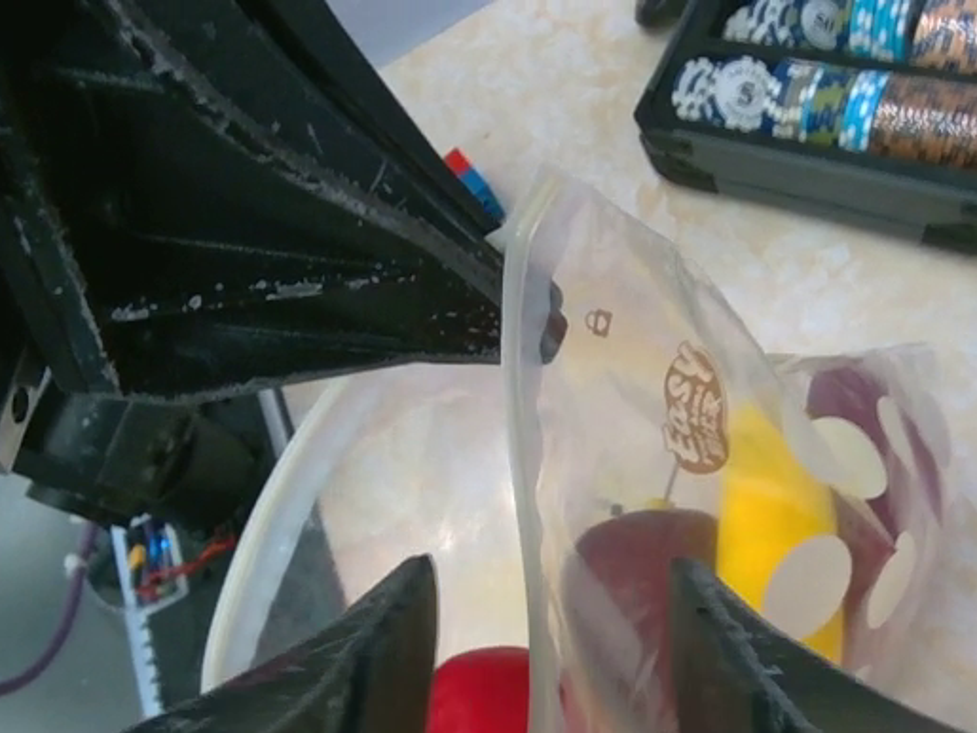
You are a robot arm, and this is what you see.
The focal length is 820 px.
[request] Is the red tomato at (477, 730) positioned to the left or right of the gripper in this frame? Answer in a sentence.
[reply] Compared with the jaws, the red tomato at (477, 730) is off to the left.
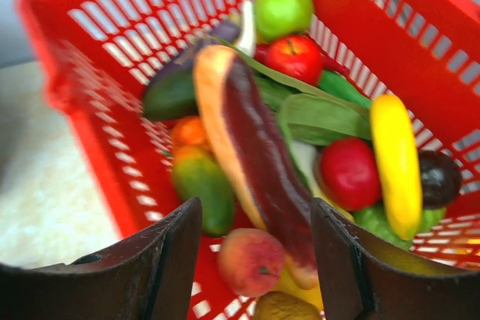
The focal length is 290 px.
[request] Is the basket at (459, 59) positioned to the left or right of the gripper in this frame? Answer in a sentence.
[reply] Compared with the jaws, the basket at (459, 59) is off to the right.
